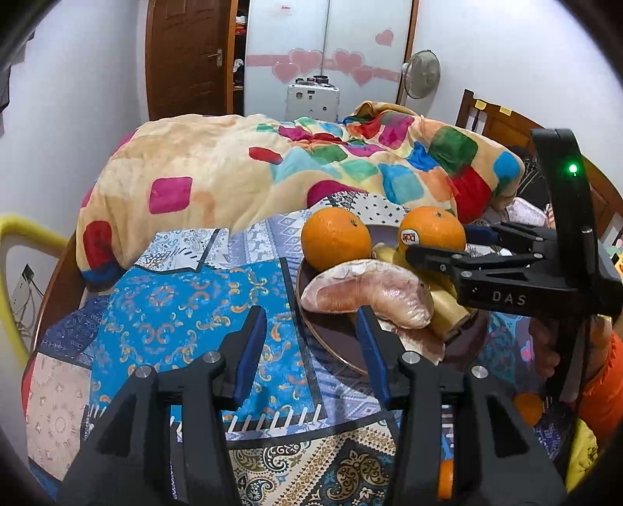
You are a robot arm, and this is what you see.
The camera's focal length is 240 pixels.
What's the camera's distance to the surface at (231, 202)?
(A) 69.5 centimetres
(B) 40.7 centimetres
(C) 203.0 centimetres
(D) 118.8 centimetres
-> (B)
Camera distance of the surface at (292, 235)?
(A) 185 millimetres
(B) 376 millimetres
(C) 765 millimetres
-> (B)
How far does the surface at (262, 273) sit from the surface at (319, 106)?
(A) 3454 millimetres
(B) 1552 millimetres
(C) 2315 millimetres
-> (B)
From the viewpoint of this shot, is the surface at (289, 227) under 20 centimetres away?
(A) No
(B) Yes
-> (A)
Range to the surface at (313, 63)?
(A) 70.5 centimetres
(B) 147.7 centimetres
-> (B)
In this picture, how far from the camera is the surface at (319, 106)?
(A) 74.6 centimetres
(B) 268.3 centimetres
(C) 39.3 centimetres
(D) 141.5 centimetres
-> (D)
